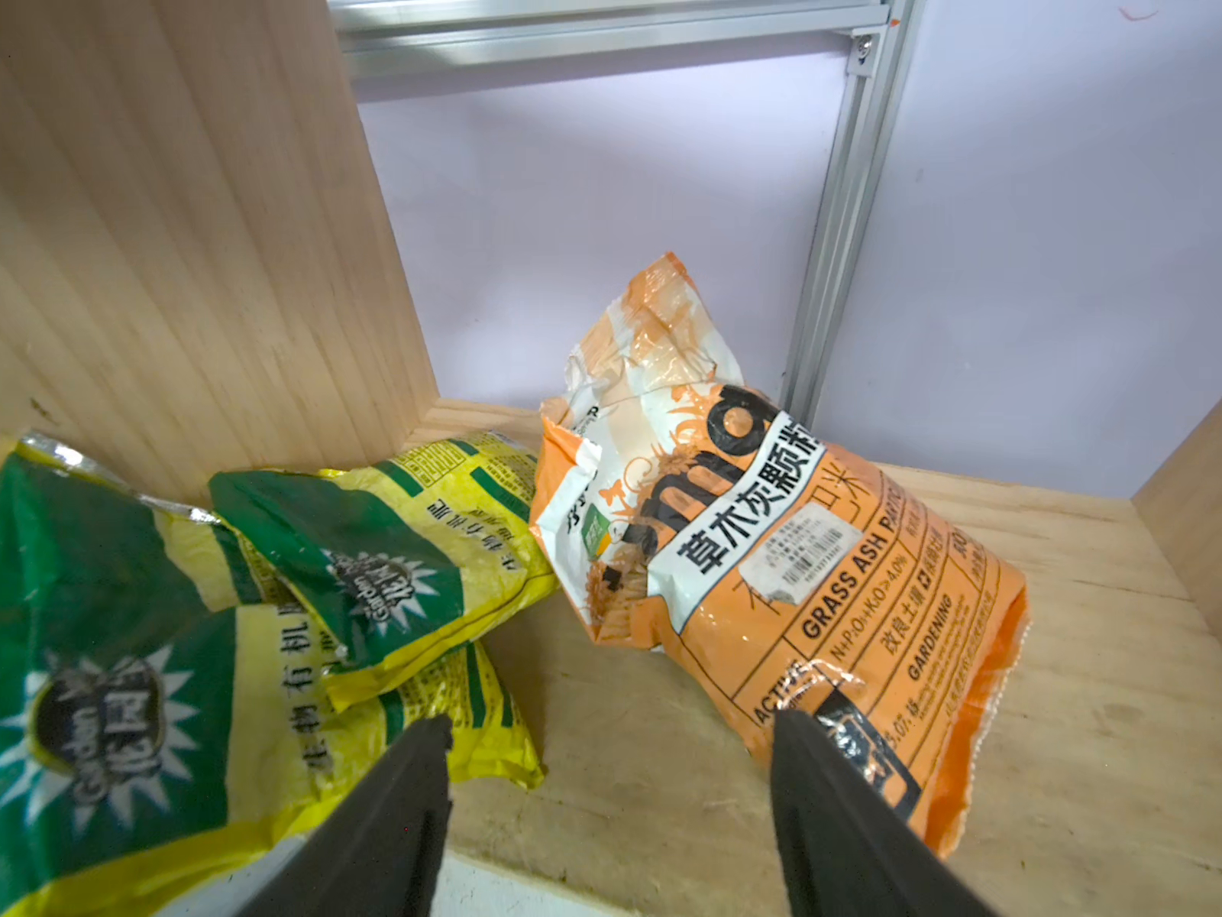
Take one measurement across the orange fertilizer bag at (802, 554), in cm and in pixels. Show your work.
Physical span ≈ 9.5 cm
Endpoints: (692, 675), (879, 470)
Span in the image = √((879 − 692)² + (675 − 470)²) = 277 px
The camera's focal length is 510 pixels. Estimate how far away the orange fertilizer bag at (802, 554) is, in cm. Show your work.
Depth = focal length × physical span / span in the image = 510 × 9.5 / 277 = 17.5 cm
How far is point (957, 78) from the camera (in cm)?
35.1
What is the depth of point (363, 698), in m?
0.124
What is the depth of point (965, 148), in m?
0.358
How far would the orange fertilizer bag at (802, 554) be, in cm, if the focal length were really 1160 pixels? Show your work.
Depth = focal length × physical span / span in the image = 1160 × 9.5 / 277 = 39.8 cm
